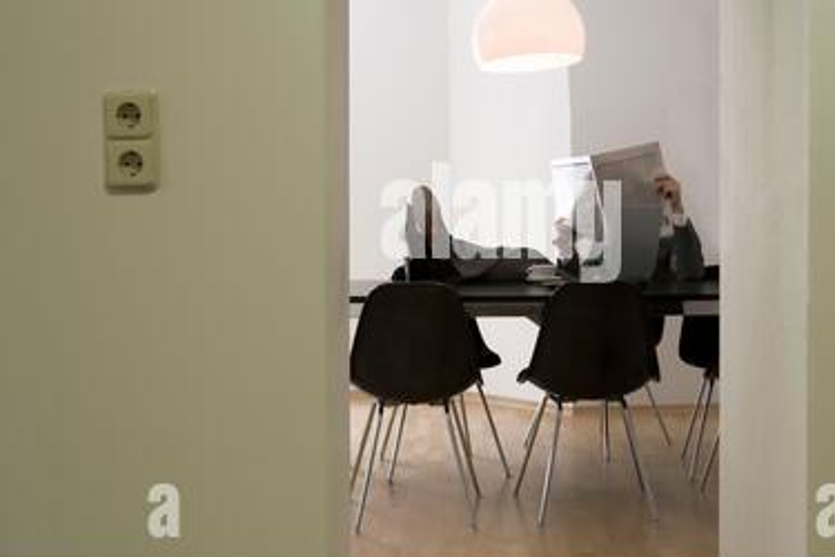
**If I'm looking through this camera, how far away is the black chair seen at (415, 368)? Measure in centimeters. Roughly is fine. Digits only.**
425

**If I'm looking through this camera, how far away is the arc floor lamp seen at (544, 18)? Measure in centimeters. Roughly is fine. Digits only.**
478

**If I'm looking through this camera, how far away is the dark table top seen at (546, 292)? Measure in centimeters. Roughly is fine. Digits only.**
438

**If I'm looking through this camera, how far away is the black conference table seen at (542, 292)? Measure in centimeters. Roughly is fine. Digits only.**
439

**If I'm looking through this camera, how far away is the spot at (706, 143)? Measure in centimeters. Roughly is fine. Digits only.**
616

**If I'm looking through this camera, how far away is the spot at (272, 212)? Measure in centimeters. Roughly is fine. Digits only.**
276

